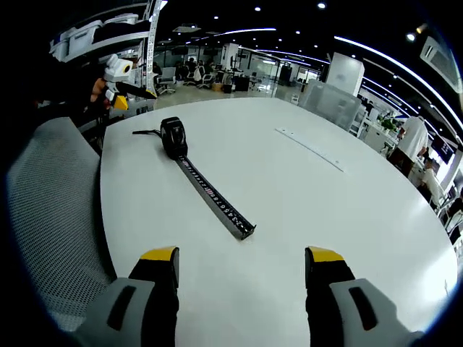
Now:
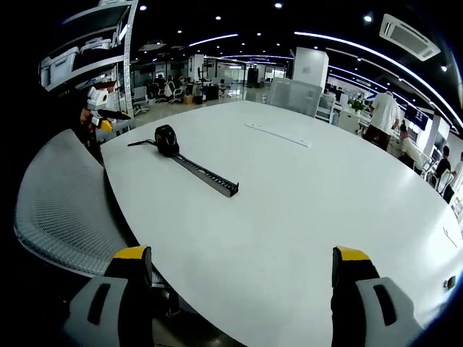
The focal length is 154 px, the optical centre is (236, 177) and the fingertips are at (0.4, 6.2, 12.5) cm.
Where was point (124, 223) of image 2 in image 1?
[101, 235]
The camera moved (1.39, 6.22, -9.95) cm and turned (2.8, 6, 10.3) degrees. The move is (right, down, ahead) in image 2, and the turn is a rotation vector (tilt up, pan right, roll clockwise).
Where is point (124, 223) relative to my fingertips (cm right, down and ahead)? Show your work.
Same point in image 1: (101, 235)
Lens distortion: too large to triangulate
Depth by eye ≈ 24.0 cm
Right of the camera ≈ -22.8 cm
Down from the camera ≈ 9.3 cm
From the fingertips = (right, down, depth) − fingertips = (-22.8, 9.3, 24.0) − (0.4, 6.2, 12.5) = (-23.2, 3.1, 11.5) cm
Would closing now pinch that exact spot? no
